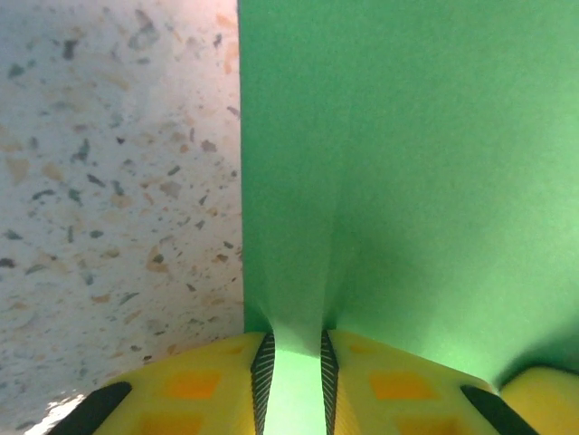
Relative to the camera, the paper at column 407, row 163 sits at a depth of 7.5 cm.
From the lens, pixel column 361, row 103 is about 6.7 cm away.
The vector from the paper at column 407, row 163 to pixel column 491, row 346 has a length of 7.3 cm.
